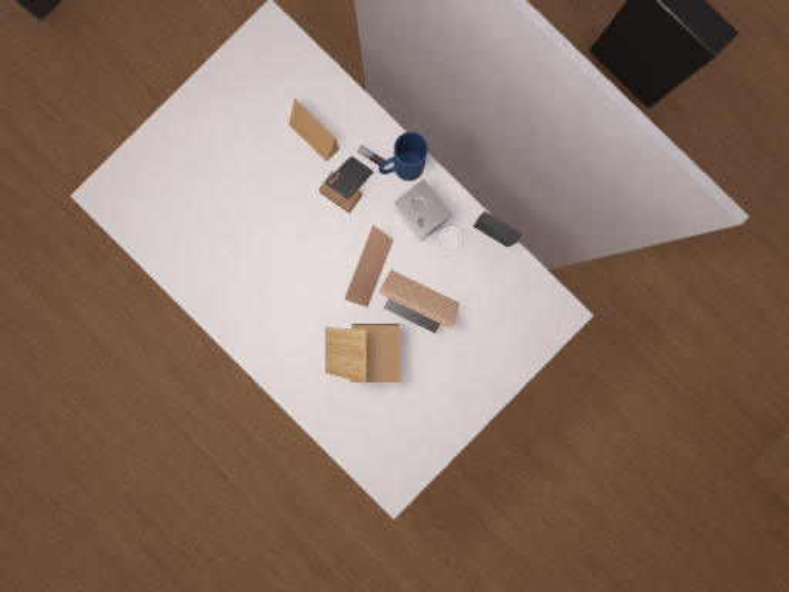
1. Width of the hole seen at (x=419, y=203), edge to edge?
3.0 cm
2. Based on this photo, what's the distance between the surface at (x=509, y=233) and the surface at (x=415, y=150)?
27.0 cm
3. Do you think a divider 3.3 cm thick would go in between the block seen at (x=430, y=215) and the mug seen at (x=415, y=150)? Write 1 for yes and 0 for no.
0
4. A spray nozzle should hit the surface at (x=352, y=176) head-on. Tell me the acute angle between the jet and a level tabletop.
60 degrees
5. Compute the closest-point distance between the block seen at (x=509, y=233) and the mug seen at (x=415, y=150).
15.5 cm
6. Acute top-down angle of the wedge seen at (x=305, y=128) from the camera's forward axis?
46 degrees
